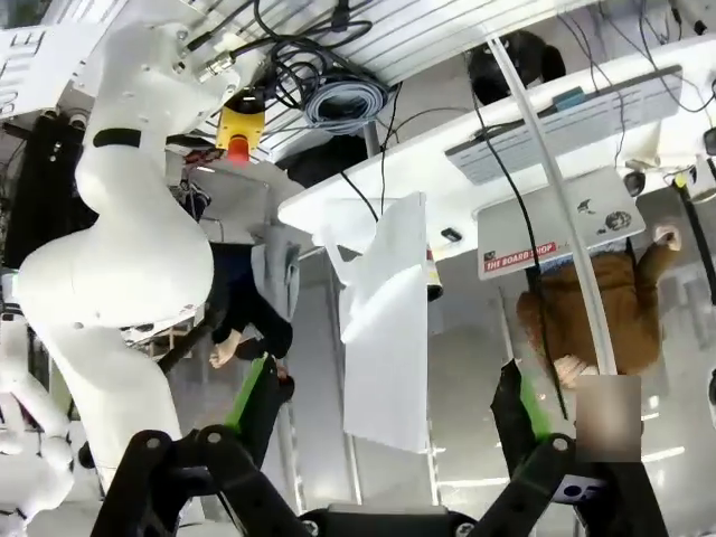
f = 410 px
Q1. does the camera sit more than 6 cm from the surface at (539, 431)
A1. yes

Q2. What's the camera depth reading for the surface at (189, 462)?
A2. around 9.4 cm

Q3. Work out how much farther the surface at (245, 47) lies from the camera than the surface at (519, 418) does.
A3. around 31.1 cm

